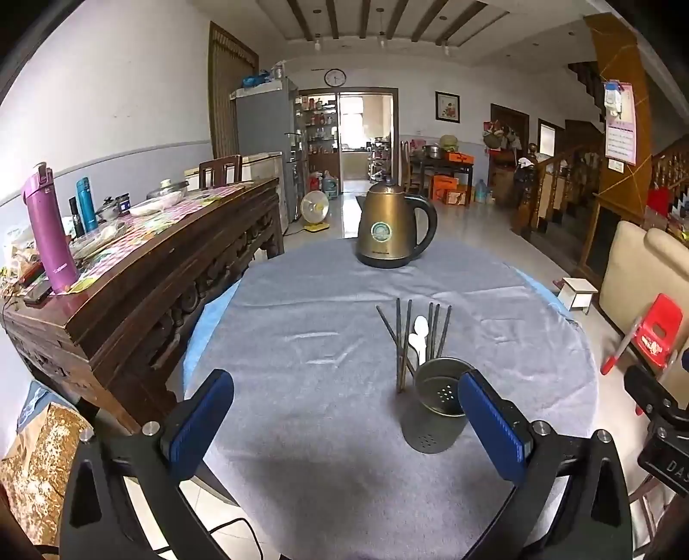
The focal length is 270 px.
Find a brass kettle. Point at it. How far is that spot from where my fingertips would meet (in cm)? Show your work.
Where the fingertips would meet: pixel (343, 364), depth ≈ 13.1 cm
Brass kettle: pixel (386, 240), depth ≈ 64.8 cm
Forward = object depth − fingertip depth = 64.8 − 13.1 = 51.7 cm
Right of the fingertips ≈ 10.8 cm
Down from the fingertips ≈ -17.4 cm
Straight-line distance = √(forward² + right² + down²) = √(51.7² + 10.8² + (-17.4)²) = 55.6 cm
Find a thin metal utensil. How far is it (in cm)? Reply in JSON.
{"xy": [443, 335], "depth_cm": 45.6}
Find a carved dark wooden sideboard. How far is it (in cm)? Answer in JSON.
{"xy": [125, 313], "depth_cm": 29.2}
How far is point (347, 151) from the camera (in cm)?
448.5
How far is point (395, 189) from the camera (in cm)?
61.9
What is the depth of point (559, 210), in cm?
241.9
